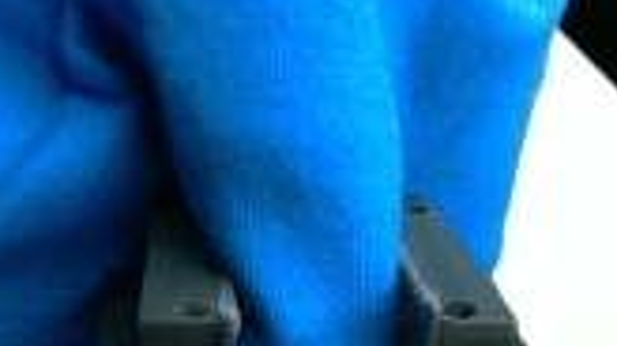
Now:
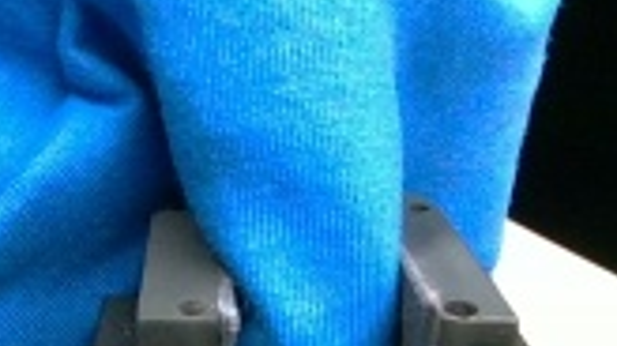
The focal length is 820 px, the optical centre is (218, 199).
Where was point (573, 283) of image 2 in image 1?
out of view
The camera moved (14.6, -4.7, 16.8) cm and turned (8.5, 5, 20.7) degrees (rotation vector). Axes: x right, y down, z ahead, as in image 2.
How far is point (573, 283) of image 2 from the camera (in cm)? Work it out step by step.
Same point in image 1: out of view, so can't triangulate
Estimated depth ≈ 42.6 cm
